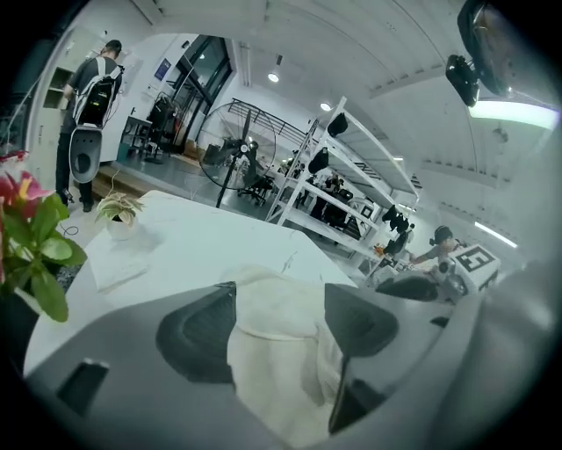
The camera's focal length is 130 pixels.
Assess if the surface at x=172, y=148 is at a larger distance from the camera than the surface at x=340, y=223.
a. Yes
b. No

a

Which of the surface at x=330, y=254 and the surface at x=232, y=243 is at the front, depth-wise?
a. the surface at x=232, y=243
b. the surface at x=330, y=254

a

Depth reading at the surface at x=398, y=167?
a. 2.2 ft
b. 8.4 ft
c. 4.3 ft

c

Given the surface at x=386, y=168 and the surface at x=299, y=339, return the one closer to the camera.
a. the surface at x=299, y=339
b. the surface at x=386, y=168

a

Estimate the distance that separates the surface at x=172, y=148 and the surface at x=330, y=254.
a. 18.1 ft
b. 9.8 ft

a

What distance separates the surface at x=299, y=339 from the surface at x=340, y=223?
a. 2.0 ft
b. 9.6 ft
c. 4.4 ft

b

